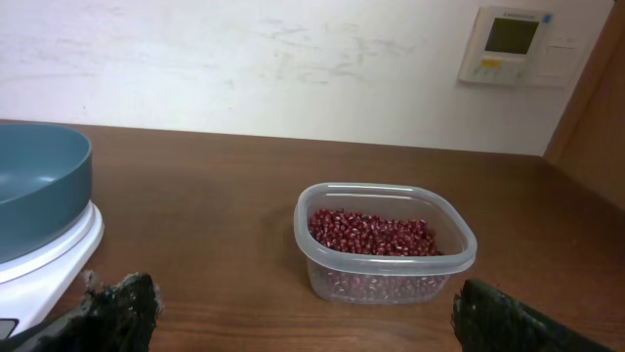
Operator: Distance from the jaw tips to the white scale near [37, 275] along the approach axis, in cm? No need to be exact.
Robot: 13 centimetres.
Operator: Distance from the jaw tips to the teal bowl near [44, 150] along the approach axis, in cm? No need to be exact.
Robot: 24 centimetres.
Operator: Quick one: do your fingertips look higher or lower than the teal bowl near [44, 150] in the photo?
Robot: Lower.
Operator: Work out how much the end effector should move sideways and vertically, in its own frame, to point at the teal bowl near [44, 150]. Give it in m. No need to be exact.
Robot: Left 0.28 metres, down 0.04 metres.
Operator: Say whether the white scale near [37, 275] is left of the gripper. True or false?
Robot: True.
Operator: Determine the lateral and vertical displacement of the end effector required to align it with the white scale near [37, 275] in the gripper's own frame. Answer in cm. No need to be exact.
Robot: Left 23 centimetres, down 11 centimetres.
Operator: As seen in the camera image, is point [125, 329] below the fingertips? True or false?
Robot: True.
